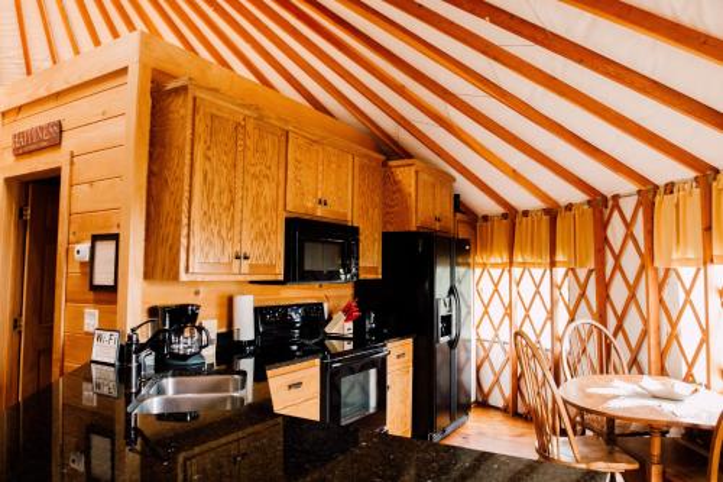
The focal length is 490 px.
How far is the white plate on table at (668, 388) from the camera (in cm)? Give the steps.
Opposite edges: (638, 383), (696, 391)
Physical size ≈ 30.3 cm
Size in pixels = sqrt((696 - 638)^2 + (391 - 383)^2) = 59 px
Distance from the camera = focal length * physical size / size in pixels = 490 * 30.3 / 59 = 251.6 cm
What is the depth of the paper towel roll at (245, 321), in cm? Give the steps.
Opposite edges: (243, 294), (243, 341)
Physical size ≈ 28.0 cm
Size in pixels = 341 - 294 = 47 px
Distance from the camera = focal length * physical size / size in pixels = 490 * 28.0 / 47 = 291.9 cm
